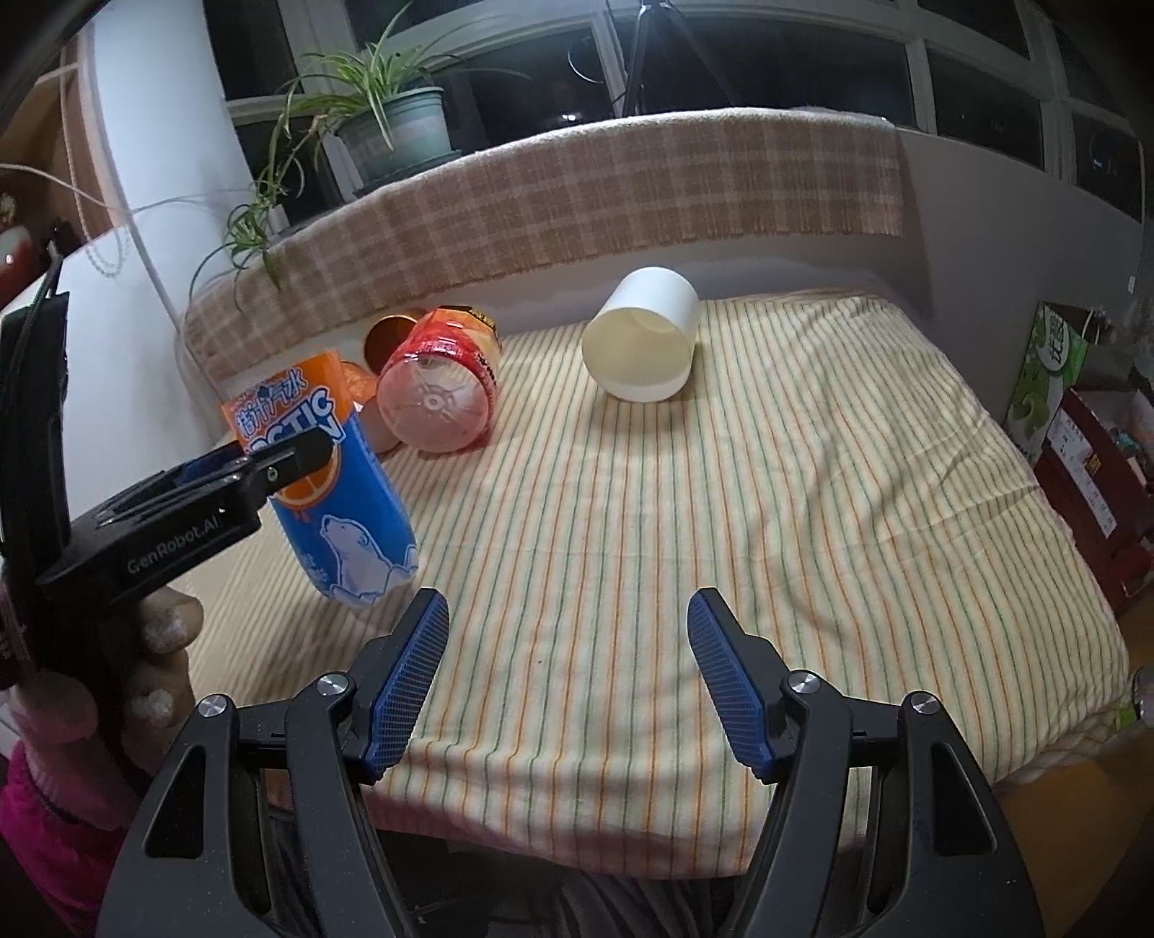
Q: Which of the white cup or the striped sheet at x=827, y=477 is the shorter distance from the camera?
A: I'd say the striped sheet.
